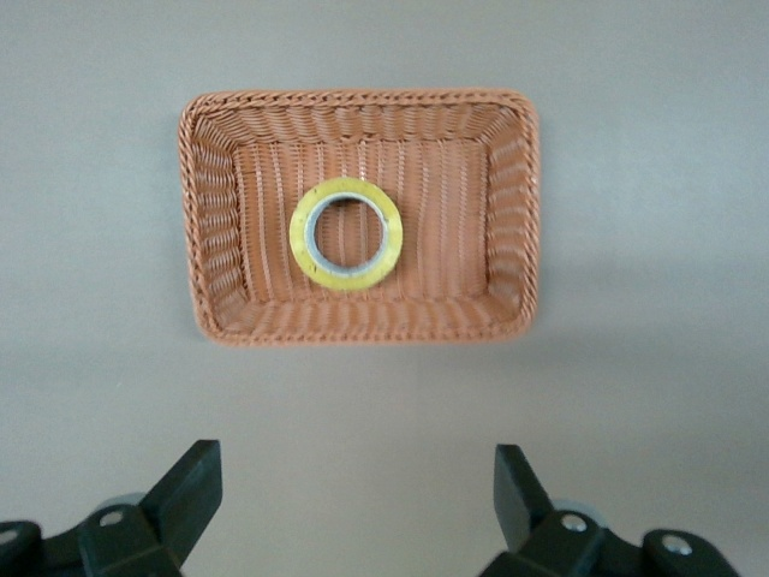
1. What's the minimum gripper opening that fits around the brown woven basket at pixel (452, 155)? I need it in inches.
about 9.6 in
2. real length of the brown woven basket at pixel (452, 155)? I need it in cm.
about 34.6 cm
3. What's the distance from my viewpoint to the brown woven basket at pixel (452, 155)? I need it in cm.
about 50.7 cm
